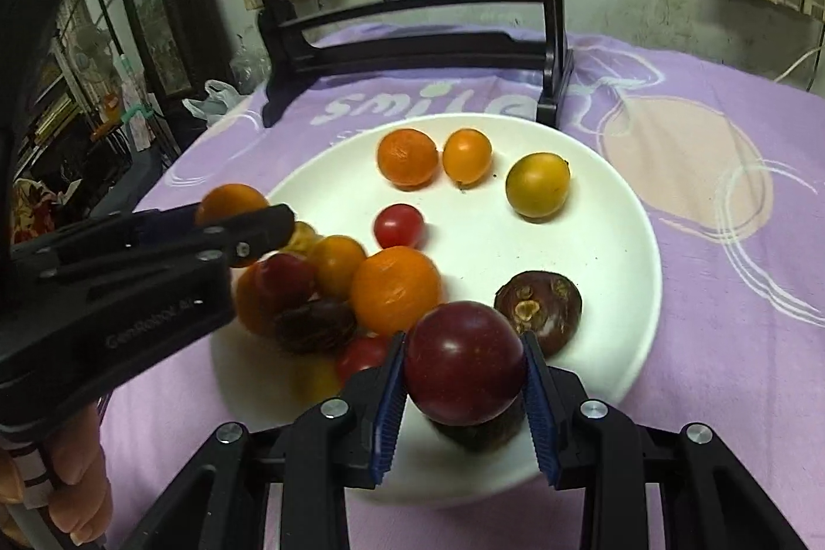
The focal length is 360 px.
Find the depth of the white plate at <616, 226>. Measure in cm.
About 19.0 cm.

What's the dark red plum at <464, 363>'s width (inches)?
roughly 1.4 in

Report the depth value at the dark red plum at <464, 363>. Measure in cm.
Approximately 9.1 cm.

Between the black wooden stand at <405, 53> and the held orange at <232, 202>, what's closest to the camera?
The held orange, I think.

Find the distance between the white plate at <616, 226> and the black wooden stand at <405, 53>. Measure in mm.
About 296 mm, straight-line.

